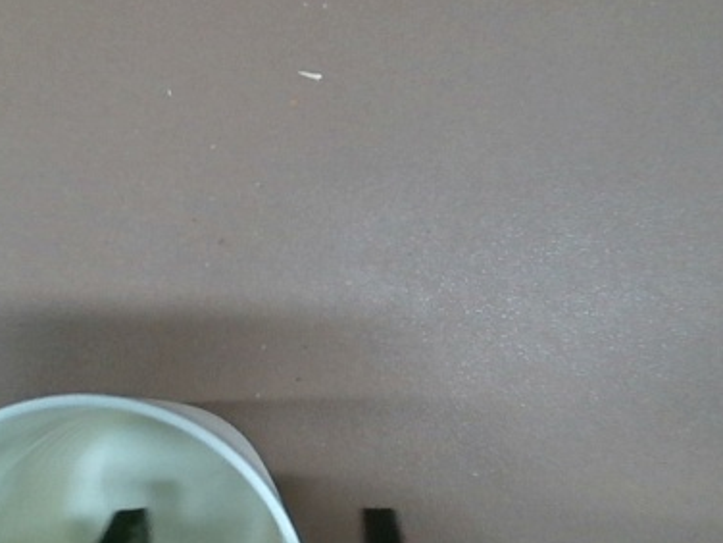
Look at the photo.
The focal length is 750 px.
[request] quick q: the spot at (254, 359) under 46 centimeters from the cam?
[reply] Yes.
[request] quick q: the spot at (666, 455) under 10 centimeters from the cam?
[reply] No.
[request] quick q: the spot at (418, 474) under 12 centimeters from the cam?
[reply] No.
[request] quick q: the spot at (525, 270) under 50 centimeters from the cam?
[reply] Yes.
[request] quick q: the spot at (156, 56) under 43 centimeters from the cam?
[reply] Yes.
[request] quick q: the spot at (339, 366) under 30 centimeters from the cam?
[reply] Yes.
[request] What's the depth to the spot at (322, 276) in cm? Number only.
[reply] 20.0
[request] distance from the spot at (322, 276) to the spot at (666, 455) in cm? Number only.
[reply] 10.2
